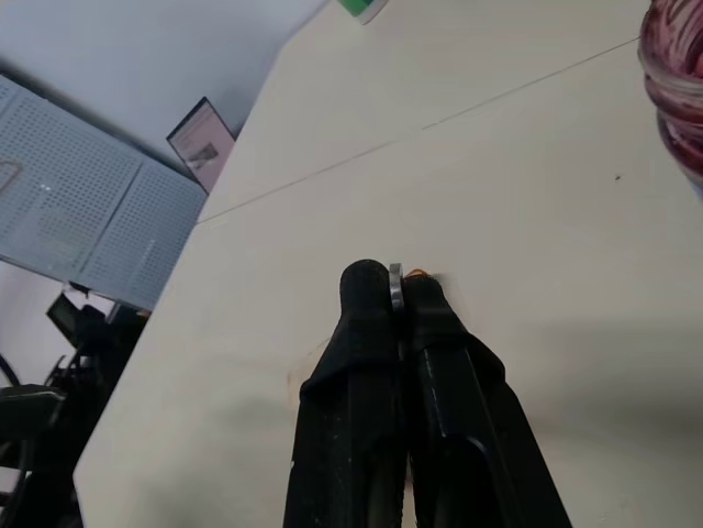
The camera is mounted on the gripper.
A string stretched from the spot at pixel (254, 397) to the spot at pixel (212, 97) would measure 37.0 inches.
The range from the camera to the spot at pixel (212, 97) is 41.6 inches.
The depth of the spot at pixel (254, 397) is 12.0 inches.
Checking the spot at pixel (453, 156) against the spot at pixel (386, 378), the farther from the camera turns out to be the spot at pixel (453, 156).
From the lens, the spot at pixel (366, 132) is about 14.4 inches away.
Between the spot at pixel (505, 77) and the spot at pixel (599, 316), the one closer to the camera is the spot at pixel (599, 316).
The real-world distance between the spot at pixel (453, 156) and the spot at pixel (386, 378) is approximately 8.6 inches.
